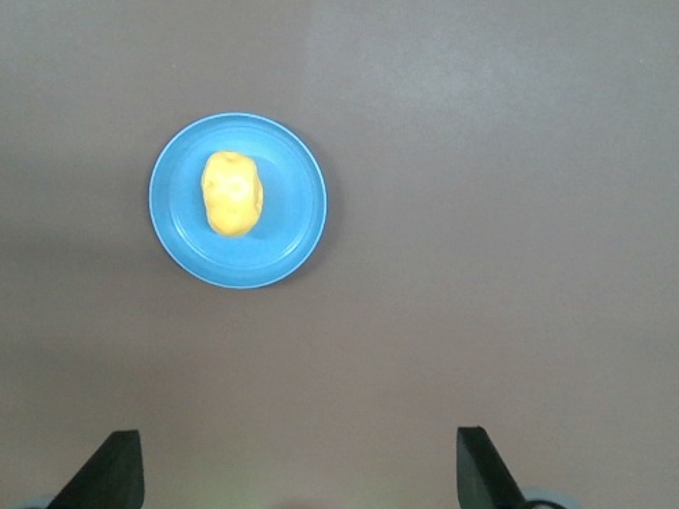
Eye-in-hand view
**Question:** From where this photo was taken, how far away is the potato at pixel column 231, row 195? Answer in cm. Number only.
**Answer:** 55.4

**Question:** From where this photo was taken, how far away is the spot at pixel column 208, row 86? Answer in cm. Number only.
**Answer:** 58.1

**Question:** From where this photo was taken, how far away is the plate at pixel column 293, row 224? Answer in cm. Number only.
**Answer:** 61.1

**Question:** From where this photo was taken, how far away is the spot at pixel column 169, row 346? Answer in cm. Number only.
**Answer:** 65.5

**Question:** From where this photo was taken, how far away is the spot at pixel column 91, row 493? Answer in cm. Number only.
**Answer:** 11.9

